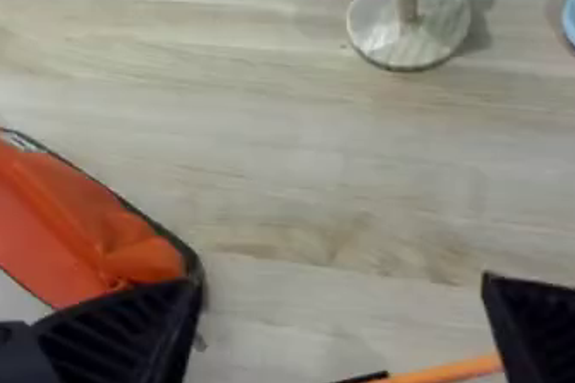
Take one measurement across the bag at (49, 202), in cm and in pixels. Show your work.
Actual size ≈ 8.5 cm
Edge pixels: (2, 269), (75, 167)
Size in the image = √((75 − 2)² + (269 − 167)²) = 125 px
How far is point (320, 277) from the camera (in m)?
0.428
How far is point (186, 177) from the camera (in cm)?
47.3
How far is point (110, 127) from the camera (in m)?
0.500
